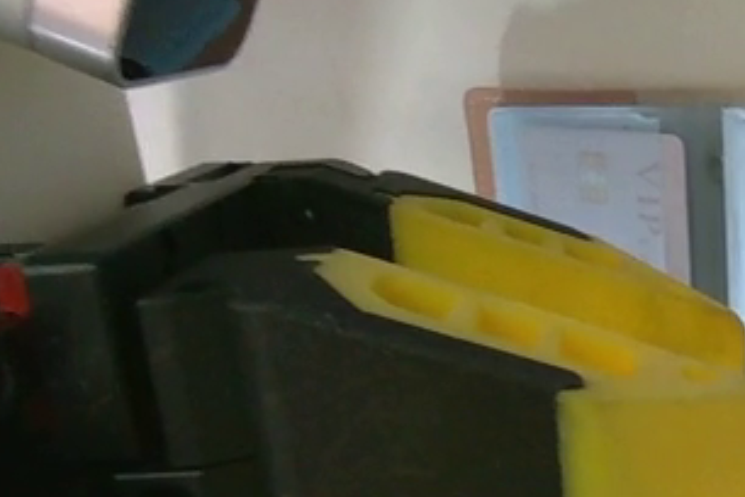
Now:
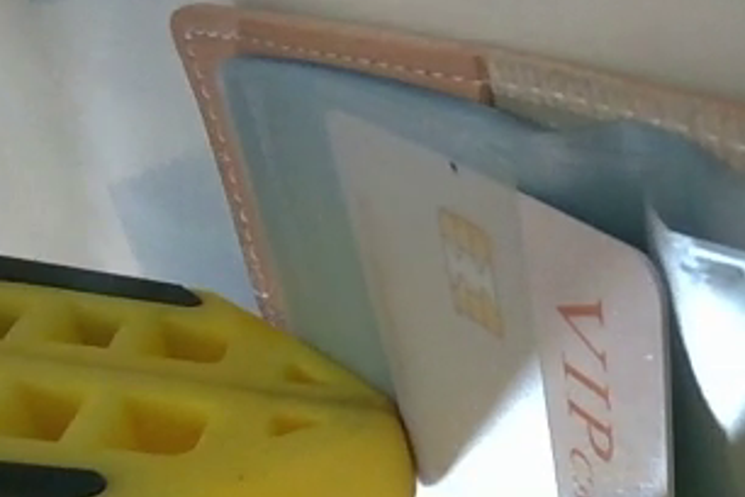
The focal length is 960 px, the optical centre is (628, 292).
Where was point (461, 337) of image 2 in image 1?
[616, 209]
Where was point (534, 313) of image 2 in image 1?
[656, 176]
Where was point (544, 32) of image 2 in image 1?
[666, 66]
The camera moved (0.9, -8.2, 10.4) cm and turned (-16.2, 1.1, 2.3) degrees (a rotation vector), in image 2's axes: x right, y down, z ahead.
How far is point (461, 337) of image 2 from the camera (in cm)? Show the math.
Same point in image 1: (616, 209)
Lens distortion: small
Corrected for the turn = (616, 209) rotated by (16.2, -1.1, -2.3) degrees = (587, -78)
Parallax in y = -78 - 337 = -415 px
Pixels from centre = -78 - 292 = -370 px
Depth = (focal length * move down - pixels from centre * move ahead) / parallax = (960 * (-8.2) - (-370) * 10.4) / (-415) = (-7872 - (-3848)) / (-415) = -4024 / (-415) = 9.7 cm
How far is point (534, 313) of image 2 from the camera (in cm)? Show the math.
Same point in image 1: (656, 176)
Lens distortion: small
Corrected for the turn = (656, 176) rotated by (16.2, -1.1, -2.3) degrees = (628, -118)
Parallax in y = -118 - 313 = -431 px
Pixels from centre = -118 - 292 = -410 px
Depth = (focal length * move down - pixels from centre * move ahead) / parallax = (960 * (-8.2) - (-410) * 10.4) / (-431) = (-7872 - (-4264)) / (-431) = -3608 / (-431) = 8.4 cm
